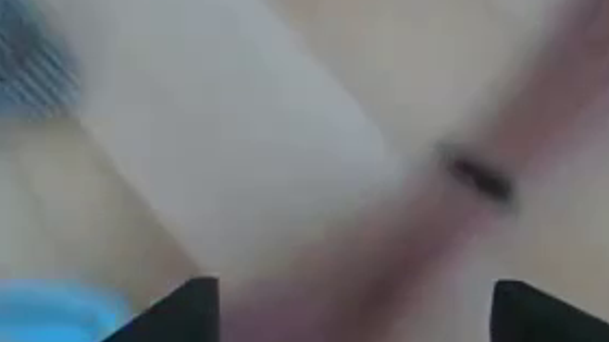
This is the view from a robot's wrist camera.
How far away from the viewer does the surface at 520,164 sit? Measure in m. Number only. 0.140
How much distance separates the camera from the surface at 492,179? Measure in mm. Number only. 140
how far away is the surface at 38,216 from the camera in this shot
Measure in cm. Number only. 14.3
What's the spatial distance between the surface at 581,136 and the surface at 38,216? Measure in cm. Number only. 10.9
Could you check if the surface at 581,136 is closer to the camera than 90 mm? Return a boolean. false
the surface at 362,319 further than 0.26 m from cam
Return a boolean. false
